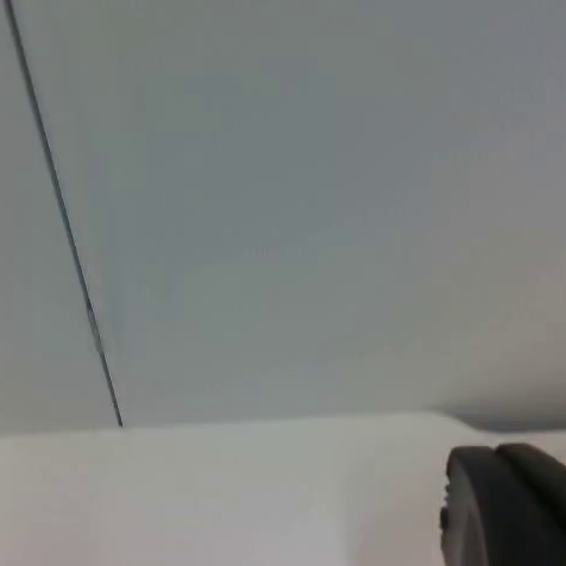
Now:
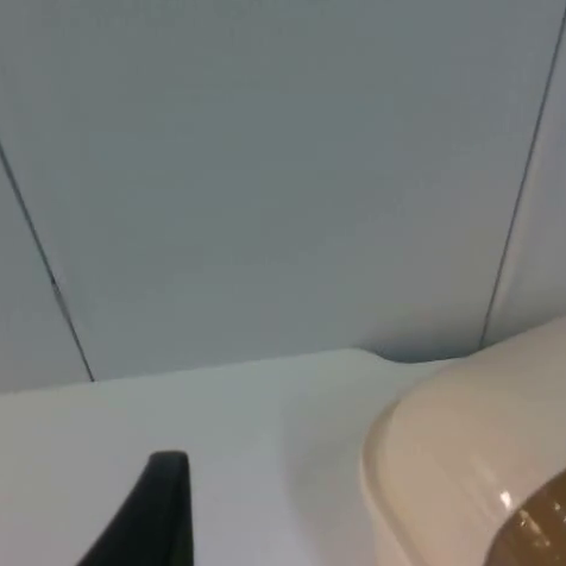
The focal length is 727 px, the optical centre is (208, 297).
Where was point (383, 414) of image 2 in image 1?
hidden
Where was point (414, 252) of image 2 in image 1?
[525, 299]
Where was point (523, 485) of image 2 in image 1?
out of view
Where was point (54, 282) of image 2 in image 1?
[88, 305]
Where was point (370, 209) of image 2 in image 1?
[481, 241]
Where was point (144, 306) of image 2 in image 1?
[192, 341]
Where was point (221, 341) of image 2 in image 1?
[278, 391]
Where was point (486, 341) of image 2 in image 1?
out of view
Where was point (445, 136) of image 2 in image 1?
out of view
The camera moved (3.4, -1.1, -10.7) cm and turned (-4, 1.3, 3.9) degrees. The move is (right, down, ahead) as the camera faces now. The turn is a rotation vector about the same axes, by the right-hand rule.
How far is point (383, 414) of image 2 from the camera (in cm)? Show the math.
Same point in image 1: hidden, so can't triangulate
Depth ≈ 51.5 cm
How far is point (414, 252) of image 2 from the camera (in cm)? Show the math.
Same point in image 1: (525, 299)
Lens distortion: small
With the camera's turn undone = (525, 299) rotated by (4, -1.3, -3.9) degrees = (504, 228)
Shift in x = 504 - 414 = 90 px
Pixels from centre = 504 - 208 = 296 px
Depth = (focal length · move right - pixels from centre · move ahead) / shift = (727 · 3.4 - 296 · (-10.7)) / 90 = (2471.8 - (-3167.2)) / 90 = 5639 / 90 = 62.7 cm
